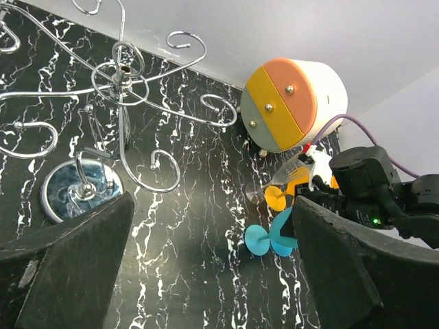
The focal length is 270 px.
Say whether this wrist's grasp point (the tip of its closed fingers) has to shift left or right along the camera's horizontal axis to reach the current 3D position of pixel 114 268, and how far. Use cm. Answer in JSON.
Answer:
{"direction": "left", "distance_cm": 4.5}

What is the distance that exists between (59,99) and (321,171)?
549 millimetres

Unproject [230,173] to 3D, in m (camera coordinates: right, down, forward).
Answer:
(0.042, 0.019, 0.715)

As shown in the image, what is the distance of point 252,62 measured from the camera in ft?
2.773

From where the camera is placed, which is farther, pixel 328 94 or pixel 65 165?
pixel 328 94

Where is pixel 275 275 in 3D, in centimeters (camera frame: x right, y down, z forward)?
(14.6, 26.1, 64.3)

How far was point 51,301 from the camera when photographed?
0.250ft

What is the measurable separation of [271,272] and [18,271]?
0.648 metres

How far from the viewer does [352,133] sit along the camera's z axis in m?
1.085

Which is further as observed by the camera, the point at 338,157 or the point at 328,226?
the point at 338,157

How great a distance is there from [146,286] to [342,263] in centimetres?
47.7

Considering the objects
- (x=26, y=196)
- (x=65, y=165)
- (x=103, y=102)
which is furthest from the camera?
(x=103, y=102)

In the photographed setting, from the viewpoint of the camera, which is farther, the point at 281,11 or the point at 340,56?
the point at 340,56

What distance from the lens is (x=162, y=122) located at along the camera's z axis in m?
0.680

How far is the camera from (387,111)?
97.3 centimetres

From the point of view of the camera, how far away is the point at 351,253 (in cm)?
8.5

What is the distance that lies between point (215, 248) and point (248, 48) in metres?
0.583

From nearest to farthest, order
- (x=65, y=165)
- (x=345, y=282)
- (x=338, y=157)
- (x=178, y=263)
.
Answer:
(x=345, y=282)
(x=338, y=157)
(x=65, y=165)
(x=178, y=263)

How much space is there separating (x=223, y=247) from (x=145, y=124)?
0.344m

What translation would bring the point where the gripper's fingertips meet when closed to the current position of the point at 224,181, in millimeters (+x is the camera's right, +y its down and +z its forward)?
(26, 19, 543)

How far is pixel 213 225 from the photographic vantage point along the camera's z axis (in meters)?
0.620

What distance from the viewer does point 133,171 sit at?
0.583 m

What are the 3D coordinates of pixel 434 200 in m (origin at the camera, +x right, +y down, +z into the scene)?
(0.257, 0.040, 0.311)

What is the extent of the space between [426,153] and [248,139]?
55.9 cm

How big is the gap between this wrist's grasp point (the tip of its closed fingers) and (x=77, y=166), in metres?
0.397

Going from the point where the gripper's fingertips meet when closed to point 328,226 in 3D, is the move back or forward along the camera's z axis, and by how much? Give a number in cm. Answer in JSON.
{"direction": "back", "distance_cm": 4.8}

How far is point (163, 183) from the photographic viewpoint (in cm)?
60.6
